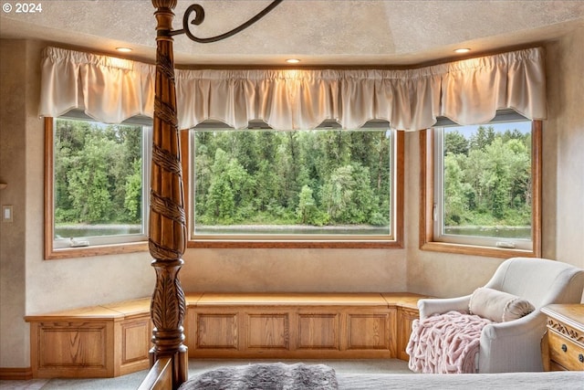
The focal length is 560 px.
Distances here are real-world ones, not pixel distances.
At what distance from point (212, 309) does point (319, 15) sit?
7.88 feet

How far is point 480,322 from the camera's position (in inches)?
138

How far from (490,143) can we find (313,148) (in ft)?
4.93

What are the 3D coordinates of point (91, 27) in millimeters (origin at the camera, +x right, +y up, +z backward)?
(-1403, 1170, -3918)

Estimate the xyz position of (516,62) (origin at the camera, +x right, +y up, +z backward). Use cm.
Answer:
(168, 99, -417)

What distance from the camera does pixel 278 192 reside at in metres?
5.06

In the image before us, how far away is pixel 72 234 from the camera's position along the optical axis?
443 cm

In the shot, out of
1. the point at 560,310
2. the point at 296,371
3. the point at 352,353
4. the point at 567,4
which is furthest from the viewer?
the point at 352,353

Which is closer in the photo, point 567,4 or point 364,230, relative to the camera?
point 567,4

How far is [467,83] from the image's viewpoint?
441 centimetres

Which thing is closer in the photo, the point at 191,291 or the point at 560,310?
the point at 560,310

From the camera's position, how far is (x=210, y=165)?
503cm

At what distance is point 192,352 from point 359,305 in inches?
53.5

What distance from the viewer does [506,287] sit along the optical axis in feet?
12.6

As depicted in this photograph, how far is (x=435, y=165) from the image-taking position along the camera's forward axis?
482 cm

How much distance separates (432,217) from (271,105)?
5.57 ft

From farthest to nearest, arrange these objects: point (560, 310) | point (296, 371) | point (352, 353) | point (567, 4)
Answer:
point (352, 353), point (567, 4), point (560, 310), point (296, 371)

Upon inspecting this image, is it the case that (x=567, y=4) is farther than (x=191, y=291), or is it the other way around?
(x=191, y=291)

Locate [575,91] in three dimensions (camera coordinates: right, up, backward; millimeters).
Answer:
(1934, 704, -3818)

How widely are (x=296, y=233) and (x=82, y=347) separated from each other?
2003 mm

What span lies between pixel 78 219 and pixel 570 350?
3569 millimetres

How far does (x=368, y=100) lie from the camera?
4.76 metres

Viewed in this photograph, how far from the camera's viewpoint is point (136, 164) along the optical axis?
478cm
